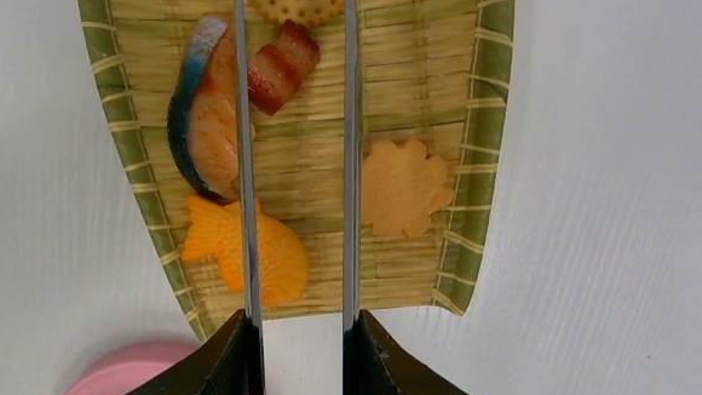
So if I just push forward from here, do I pass within 20mm of the orange fish-shaped cake seen at (213, 235)? True or false? Answer: false
How far ahead of your fingertips is the woven tray seen at (437, 15), counting only the way the gripper faces? Give it in mm. Use a full sentence. Answer: In the gripper's forward direction, the gap from the tips to the woven tray seen at (437, 15) measures 121mm.
Please estimate the fingertips' distance from the pink lid seen at (130, 366). Give it in mm. Use a full sentence. Answer: The Euclidean distance from the gripper fingertips to the pink lid seen at (130, 366) is 131mm.
What depth does the camera see the orange fish-shaped cake seen at (213, 235) at? Give it in mm. Use a full sentence. Answer: In camera coordinates, the orange fish-shaped cake seen at (213, 235) has a depth of 203mm.
Quick one: lateral offset from the jaws to the woven tray seen at (437, 15)? Give it in mm. Use a full sentence. Answer: The lateral shift required before the jaws line up with the woven tray seen at (437, 15) is 55mm to the right.
